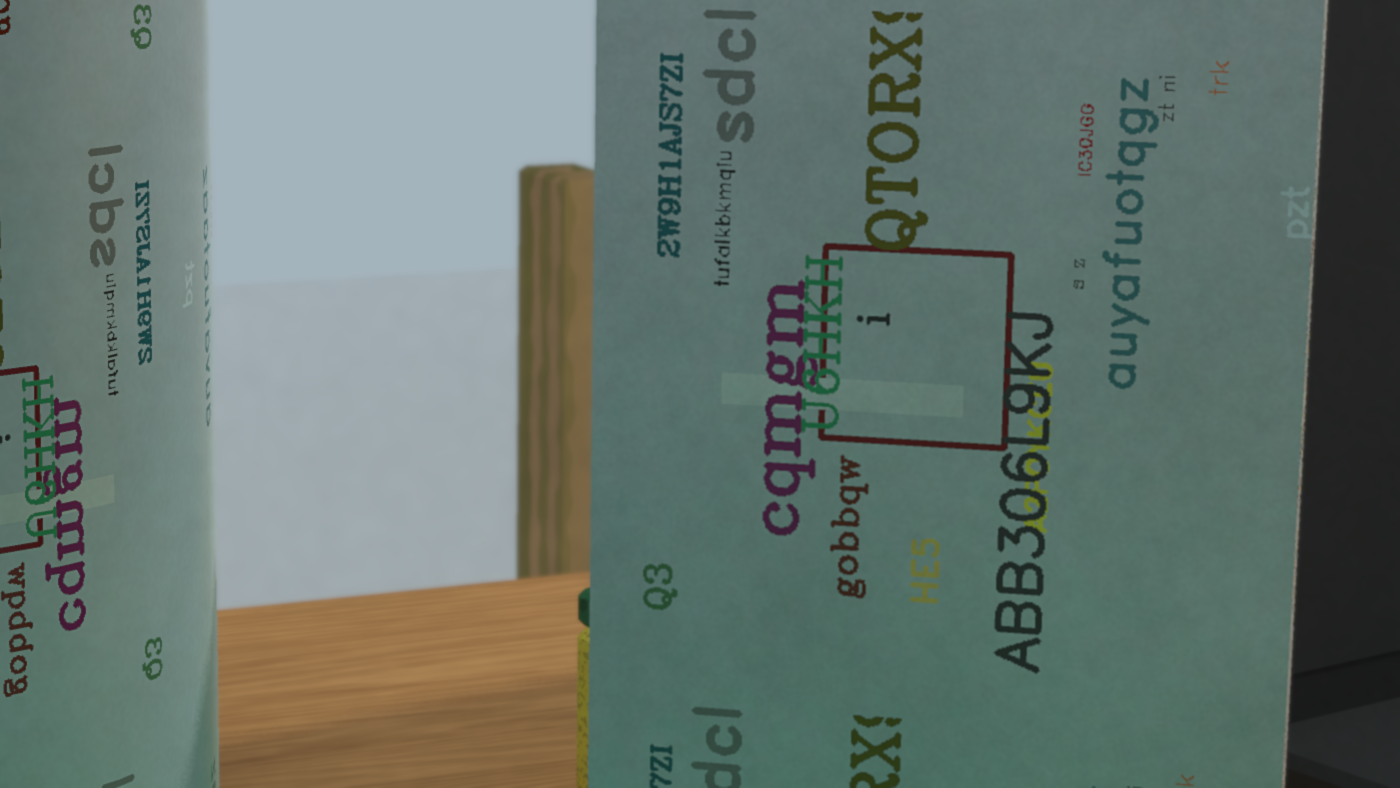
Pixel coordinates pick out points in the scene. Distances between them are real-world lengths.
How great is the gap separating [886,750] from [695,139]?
0.089m

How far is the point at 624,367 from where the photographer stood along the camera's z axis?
0.453 meters

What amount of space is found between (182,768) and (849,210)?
121 mm

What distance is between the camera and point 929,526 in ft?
1.473

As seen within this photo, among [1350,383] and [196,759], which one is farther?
[1350,383]

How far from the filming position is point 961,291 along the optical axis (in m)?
0.442

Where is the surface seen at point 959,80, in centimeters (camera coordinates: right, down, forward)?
(3.5, -4.2, 43.6)

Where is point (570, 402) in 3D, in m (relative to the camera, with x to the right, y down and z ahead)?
(-0.087, 0.006, 2.190)

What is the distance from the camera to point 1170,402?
0.439 metres

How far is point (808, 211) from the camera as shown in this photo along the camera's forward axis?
0.444 meters

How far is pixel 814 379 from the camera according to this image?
1.470ft

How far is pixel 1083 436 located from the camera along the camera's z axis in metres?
0.442

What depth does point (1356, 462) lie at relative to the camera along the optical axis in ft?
1.908

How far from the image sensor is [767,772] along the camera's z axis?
461 millimetres

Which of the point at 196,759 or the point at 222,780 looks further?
the point at 222,780

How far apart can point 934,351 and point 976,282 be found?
11mm

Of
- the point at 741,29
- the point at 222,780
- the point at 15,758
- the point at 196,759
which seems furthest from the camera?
the point at 222,780

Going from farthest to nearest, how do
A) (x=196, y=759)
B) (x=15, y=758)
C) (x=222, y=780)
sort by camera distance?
(x=222, y=780)
(x=196, y=759)
(x=15, y=758)

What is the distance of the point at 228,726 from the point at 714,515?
0.576ft

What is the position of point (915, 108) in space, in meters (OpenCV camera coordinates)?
(0.029, -0.038, 0.438)

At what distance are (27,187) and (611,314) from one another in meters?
0.119

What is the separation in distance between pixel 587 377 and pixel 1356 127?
1.622 m

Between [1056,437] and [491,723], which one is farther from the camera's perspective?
[491,723]
